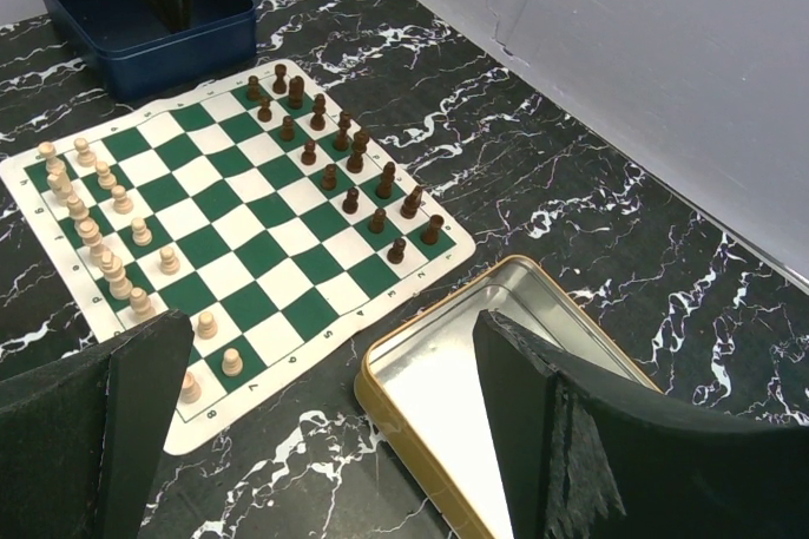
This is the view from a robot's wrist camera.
sensor-to-board at (290, 274) distance = 46 centimeters
side offset from the fingertips to the board at (290, 274) = Left by 5 centimeters
